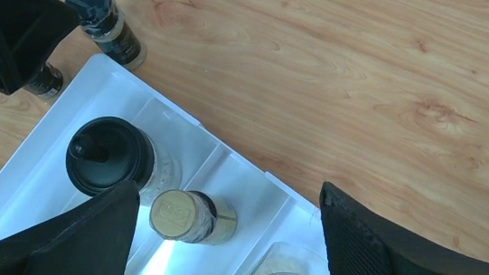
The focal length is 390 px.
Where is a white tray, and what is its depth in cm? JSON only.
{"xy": [194, 274], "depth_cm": 36.8}
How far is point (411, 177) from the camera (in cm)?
37.1
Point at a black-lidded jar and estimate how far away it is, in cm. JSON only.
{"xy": [104, 25], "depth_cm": 33.9}
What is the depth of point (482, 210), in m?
0.36
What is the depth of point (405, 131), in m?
0.38
